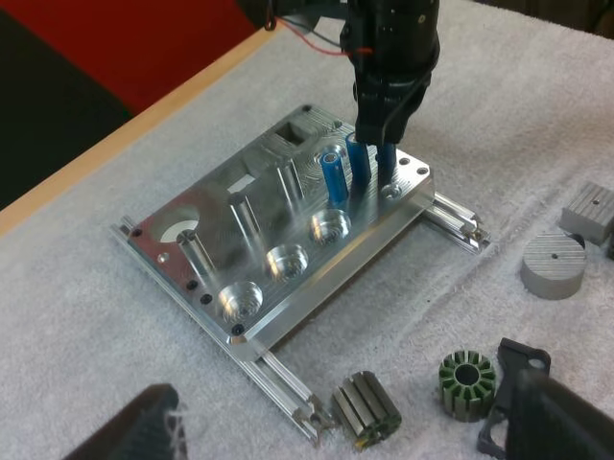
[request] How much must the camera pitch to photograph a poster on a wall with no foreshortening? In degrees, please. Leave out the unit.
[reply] 48
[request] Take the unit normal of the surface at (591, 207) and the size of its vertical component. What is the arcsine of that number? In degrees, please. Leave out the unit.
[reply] 89
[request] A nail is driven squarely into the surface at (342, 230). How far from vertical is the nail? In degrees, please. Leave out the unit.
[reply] 6
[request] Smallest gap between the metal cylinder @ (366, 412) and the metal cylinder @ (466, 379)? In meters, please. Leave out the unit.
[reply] 0.032
